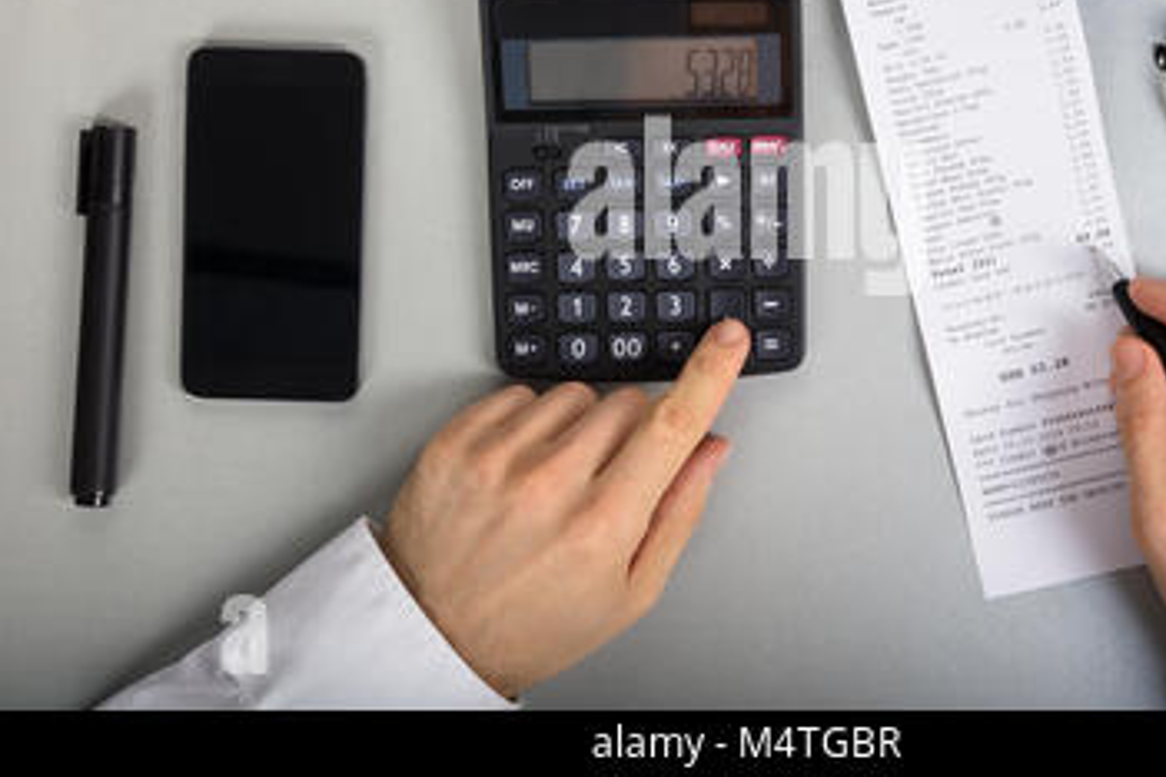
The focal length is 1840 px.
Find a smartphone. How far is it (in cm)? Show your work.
Pixel: (274, 224)
Edges: (270, 400), (277, 51)
Size in pixels = sqrt((277 - 270)^2 + (400 - 51)^2) = 349 px
Actual size ≈ 13.5 cm
Depth = focal length * actual size / size in pixels = 1840 * 13.5 / 349 = 71.2 cm
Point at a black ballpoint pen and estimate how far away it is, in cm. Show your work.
Pixel: (101, 307)
Edges: (94, 506), (107, 121)
Size in pixels = sqrt((107 - 94)^2 + (506 - 121)^2) = 385 px
Actual size ≈ 14.8 cm
Depth = focal length * actual size / size in pixels = 1840 * 14.8 / 385 = 70.7 cm
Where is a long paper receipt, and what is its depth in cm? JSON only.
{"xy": [994, 220], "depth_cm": 71.9}
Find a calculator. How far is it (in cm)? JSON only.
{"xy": [642, 174], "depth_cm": 69.5}
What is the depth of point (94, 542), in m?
0.722
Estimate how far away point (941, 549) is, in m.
0.723
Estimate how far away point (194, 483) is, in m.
0.721
